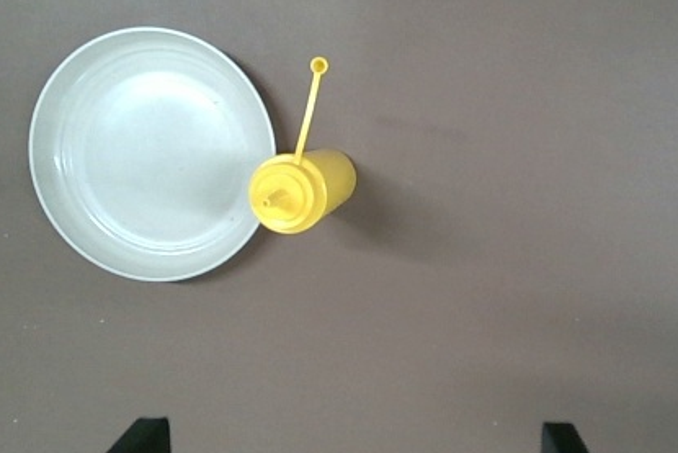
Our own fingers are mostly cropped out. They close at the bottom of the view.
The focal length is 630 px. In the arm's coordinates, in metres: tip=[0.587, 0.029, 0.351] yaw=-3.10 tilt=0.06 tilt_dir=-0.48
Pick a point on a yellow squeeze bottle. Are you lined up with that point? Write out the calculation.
Yellow squeeze bottle: at (303, 185)
Where the gripper would land: (408, 242)
Error right in the image ≈ -0.056 m
Error up in the image ≈ 0.054 m
Image right, in the arm's axes = (cos(yaw), sin(yaw)) = (cos(-3.10), sin(-3.10)) = (-0.999, -0.042)
Image up, in the arm's axes = (-sin(yaw), cos(yaw)) = (0.042, -0.999)
Move = error right * image right + error up * image up = -0.056 * (-0.999, -0.042) + 0.054 * (0.042, -0.999) = (0.058, -0.052) m
Goal = tip + move = (0.587, 0.029) + (0.058, -0.052) = (0.645, -0.023) m
Distance to move = sqrt(0.058^2 + (-0.052)^2) = 0.078 m
Lined up (within 0.02 m)? 0.078 >= 0.02, so no
